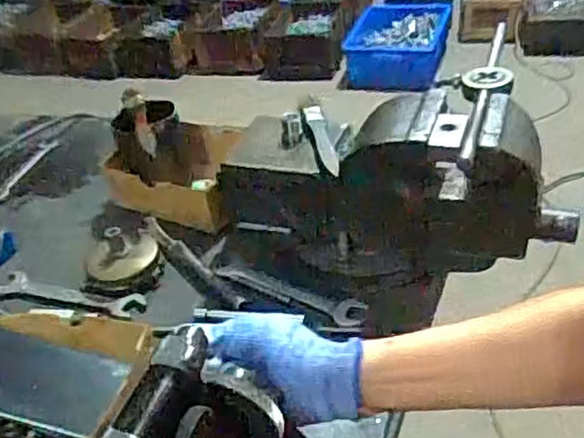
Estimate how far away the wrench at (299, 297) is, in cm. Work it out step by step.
Opposite edges: (215, 274), (366, 319)
True size across the view ≈ 15.3 cm
Apparent size = √((366 − 215)² + (319 − 274)²) = 158 px
Focal length ≈ 680 px
Distance = focal length × true size ÷ apparent size = 680 × 15.3 ÷ 158 = 65.8 cm
